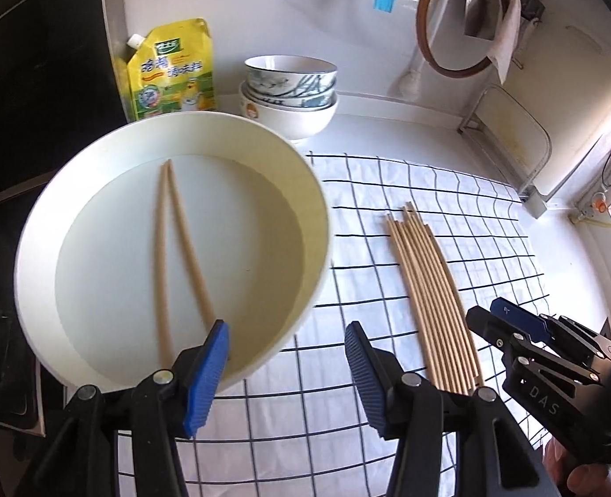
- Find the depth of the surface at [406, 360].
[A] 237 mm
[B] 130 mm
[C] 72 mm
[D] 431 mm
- A
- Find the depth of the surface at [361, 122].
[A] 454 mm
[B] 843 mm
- A
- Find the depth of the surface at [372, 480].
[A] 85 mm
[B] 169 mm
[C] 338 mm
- B
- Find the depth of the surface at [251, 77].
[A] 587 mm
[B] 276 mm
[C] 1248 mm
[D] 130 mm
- B
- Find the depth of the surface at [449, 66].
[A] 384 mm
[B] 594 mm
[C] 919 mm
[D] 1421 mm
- A
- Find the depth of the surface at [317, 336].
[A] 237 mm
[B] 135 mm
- A
